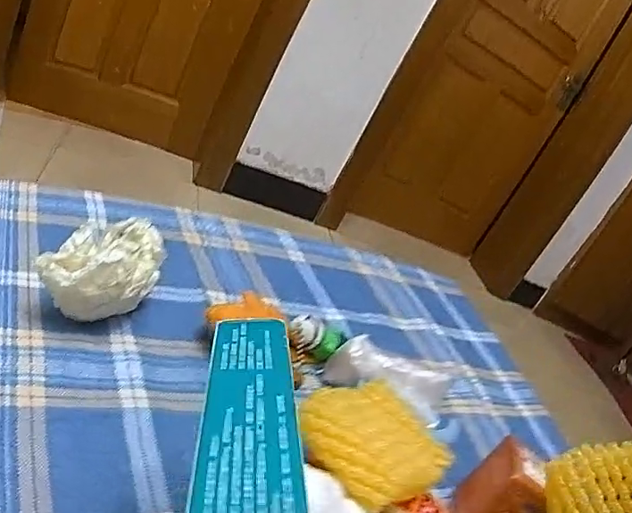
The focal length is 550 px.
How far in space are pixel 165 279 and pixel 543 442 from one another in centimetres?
29.6

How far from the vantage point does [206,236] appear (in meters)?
0.388

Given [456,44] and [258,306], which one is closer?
[258,306]

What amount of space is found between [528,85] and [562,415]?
132.3 cm

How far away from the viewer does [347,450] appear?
0.196 m

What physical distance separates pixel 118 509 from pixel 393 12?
174.0 centimetres

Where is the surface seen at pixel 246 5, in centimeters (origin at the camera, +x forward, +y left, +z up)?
(173.8, 20.8, 87.4)

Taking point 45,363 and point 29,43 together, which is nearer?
point 45,363

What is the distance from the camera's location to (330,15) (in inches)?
63.56

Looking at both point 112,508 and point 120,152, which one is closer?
point 112,508

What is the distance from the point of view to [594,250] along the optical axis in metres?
2.290

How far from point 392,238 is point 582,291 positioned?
99.1cm

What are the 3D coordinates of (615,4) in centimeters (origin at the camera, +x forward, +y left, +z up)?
(195.1, -128.8, 116.9)

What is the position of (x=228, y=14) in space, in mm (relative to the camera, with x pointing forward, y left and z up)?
(1754, 270, 851)

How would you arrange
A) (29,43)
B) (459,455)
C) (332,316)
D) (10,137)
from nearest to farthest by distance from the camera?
(459,455) < (332,316) < (10,137) < (29,43)

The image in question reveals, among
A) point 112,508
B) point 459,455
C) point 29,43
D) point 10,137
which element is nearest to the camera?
point 112,508

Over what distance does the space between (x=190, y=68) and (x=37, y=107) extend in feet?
1.956

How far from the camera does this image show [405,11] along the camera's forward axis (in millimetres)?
1641

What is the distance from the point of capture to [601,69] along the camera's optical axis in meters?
2.069

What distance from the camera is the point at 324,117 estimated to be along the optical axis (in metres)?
1.803

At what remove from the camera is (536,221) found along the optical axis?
226.2 cm

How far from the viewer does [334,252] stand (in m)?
0.462

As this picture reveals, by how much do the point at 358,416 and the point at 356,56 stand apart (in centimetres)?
165.5
